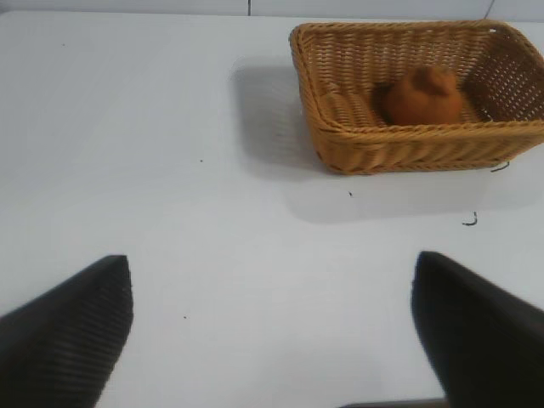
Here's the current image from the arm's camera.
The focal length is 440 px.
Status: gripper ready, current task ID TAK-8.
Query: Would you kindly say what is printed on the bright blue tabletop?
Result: The tabletop is white, not blue.
Query: Is the spot at pixel <197, 82> at a shallower depth than the spot at pixel <388, 157>? Reply YES or NO.
Result: NO
Query: i need the depth for the basket at <408, 144>
A rough figure will do.
Result: approx. 41 cm
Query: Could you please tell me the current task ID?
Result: TAK-8
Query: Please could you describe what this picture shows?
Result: A brown woven basket holding a rounded orange-brown object sits on a white surface, with the dark tips of a gripper visible at the lower edges.
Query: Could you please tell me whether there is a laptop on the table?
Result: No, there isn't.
